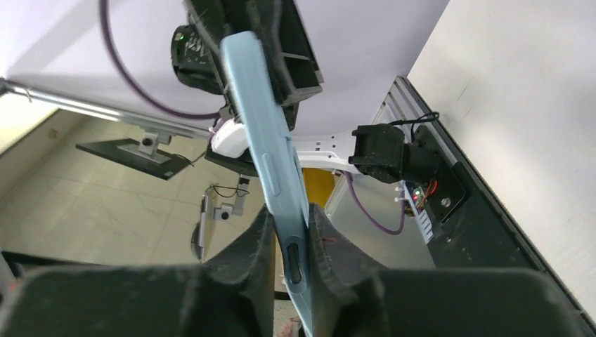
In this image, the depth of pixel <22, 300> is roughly 1.2 inches.
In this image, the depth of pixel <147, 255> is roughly 104.3 inches.
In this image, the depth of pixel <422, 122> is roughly 22.4 inches.
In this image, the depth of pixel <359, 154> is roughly 19.4 inches.
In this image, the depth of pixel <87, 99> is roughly 31.0 inches.
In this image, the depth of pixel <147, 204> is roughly 117.8 inches.
